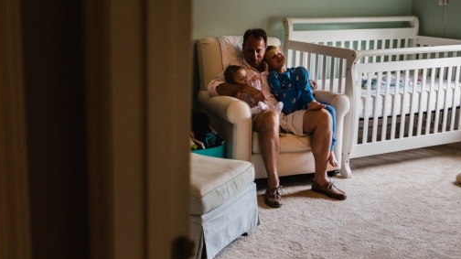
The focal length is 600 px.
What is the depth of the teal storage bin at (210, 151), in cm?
352.6
